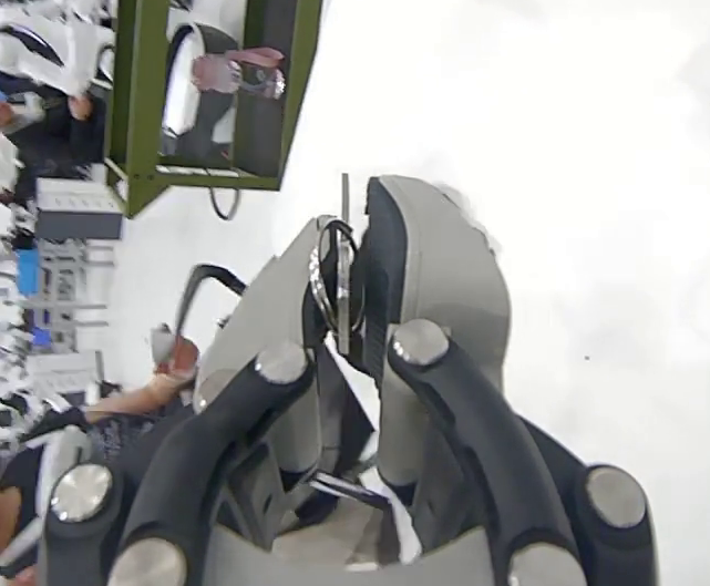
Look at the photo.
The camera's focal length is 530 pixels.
For the log: distance between the key located at [342, 275] and the surface at [71, 28], in metres? No need to be exact.
Answer: 2.3 metres
Order the key located at [342, 275] and the surface at [71, 28] by distance to the camera: which is closest?
Answer: The key located at [342, 275]
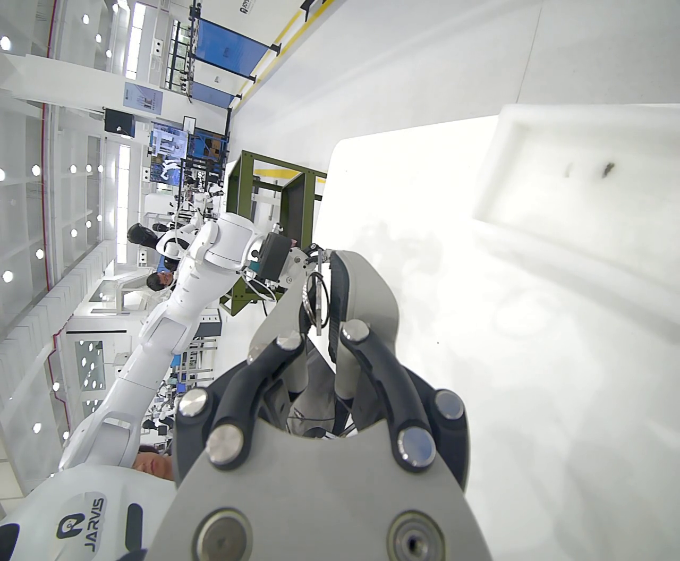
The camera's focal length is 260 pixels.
For the log: distance between the surface at [126, 219] and the surface at [580, 162], in metres? No need to be exact.
Answer: 7.4 metres
Order the surface at [126, 219] and the surface at [214, 42] by distance to the camera: which is closest?
Answer: The surface at [214, 42]
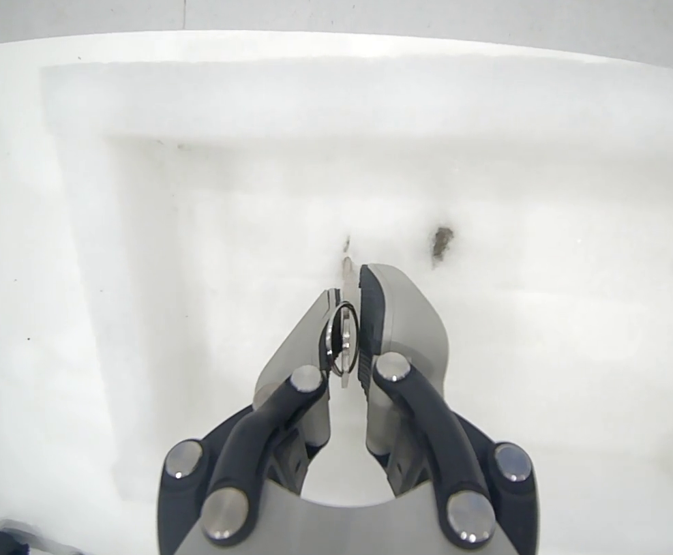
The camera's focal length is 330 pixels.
For the log: distance between the white foam tray located at [414, 99] and the surface at [637, 196], in metres? No need to be exact.
Answer: 0.1 metres
Order the surface at [204, 237] and the white foam tray located at [414, 99] by distance to the camera: which is closest?
Answer: The white foam tray located at [414, 99]
